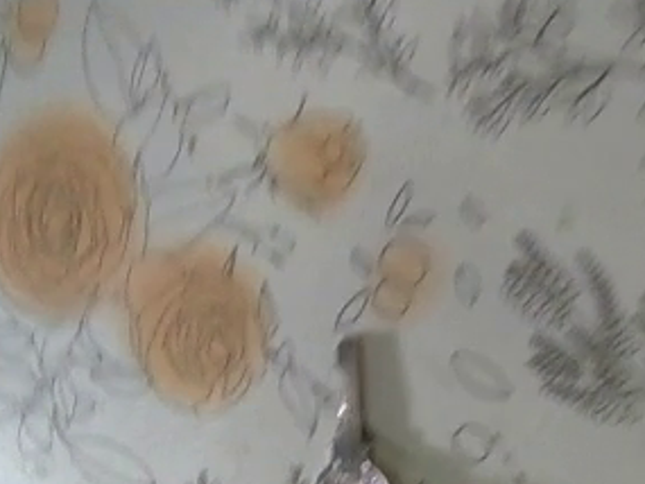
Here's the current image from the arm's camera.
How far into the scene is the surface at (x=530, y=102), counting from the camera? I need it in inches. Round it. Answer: Approx. 6 inches.
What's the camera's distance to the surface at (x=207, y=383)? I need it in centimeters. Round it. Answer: Approx. 17 centimeters.
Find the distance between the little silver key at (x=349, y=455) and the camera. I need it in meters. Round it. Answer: Approx. 0.15 meters.
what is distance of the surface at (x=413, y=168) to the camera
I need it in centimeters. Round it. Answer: Approx. 15 centimeters.
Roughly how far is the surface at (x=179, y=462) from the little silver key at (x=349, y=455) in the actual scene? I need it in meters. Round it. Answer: Approx. 0.03 meters.
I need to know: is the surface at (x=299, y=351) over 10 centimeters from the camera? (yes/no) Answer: Yes.
